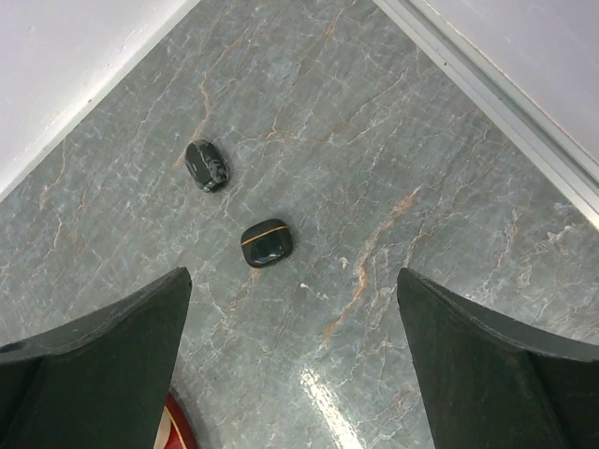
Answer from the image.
[request] The spot at (387, 208): less than 640 mm from camera? Answer yes or no.
[reply] Yes.
[request] I'd like to know how much farther the spot at (176, 70) is than the spot at (200, 429) from where the camera is.
[reply] 77 mm.
[request] What's the camera's distance to the spot at (244, 19)?
[reply] 440 mm.
